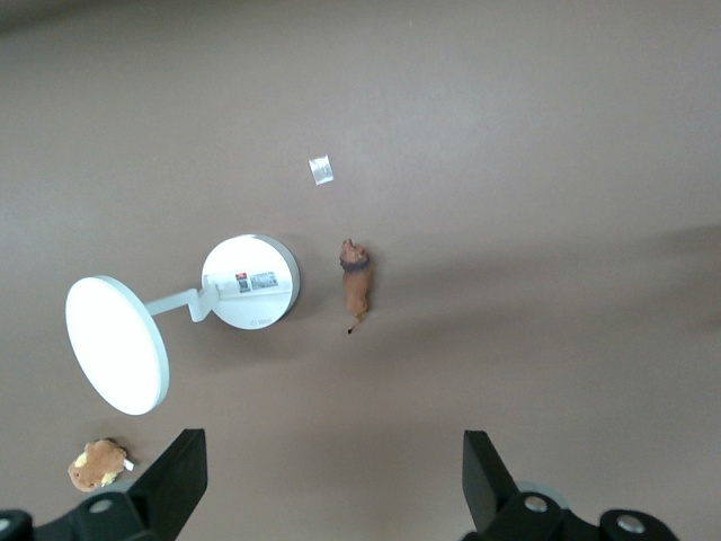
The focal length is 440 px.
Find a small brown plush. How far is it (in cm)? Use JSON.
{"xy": [99, 463], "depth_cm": 62.7}
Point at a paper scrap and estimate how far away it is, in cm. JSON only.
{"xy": [321, 170], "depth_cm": 53.8}
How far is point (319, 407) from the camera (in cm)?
59.6
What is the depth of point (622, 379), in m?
0.540
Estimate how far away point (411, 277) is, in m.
0.549
